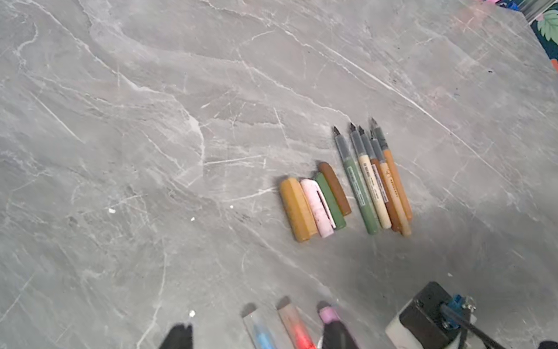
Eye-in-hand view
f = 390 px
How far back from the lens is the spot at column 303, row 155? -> 441 mm
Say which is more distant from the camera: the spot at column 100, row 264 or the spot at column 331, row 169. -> The spot at column 331, row 169
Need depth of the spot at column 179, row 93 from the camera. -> 406 mm
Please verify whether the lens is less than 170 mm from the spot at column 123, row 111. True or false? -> False
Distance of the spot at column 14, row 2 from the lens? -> 368 mm
